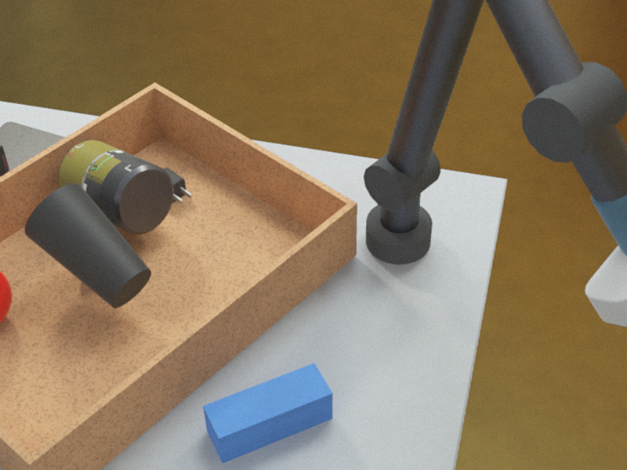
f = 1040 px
The scene depth at the cup at pixel (x=88, y=244) is 38.1 inches.
The scene depth at the block at pixel (x=268, y=412) is 35.4 inches.
The scene depth at the can at pixel (x=119, y=185) is 40.2 inches.
The scene depth at the spot at pixel (x=123, y=274) is 37.9 inches.
The scene depth at the spot at pixel (x=408, y=183) is 39.2 inches.
The scene depth at the spot at pixel (x=207, y=270) is 41.9 inches.
